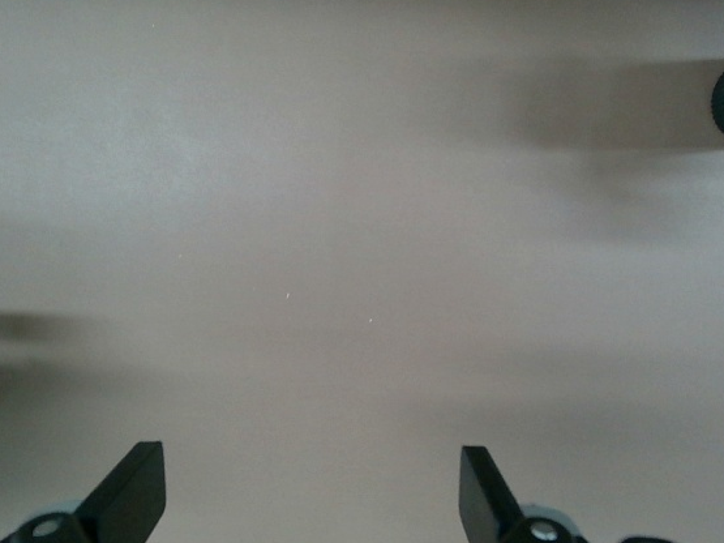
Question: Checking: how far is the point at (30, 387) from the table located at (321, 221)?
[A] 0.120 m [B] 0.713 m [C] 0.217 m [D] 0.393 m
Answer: [D]

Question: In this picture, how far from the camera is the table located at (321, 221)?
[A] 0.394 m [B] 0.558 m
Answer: [B]

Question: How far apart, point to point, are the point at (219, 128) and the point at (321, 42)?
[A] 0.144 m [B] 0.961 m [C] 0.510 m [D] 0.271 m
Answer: [A]

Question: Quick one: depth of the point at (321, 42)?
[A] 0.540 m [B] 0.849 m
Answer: [A]

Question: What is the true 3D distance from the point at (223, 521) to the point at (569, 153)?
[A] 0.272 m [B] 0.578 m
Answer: [B]

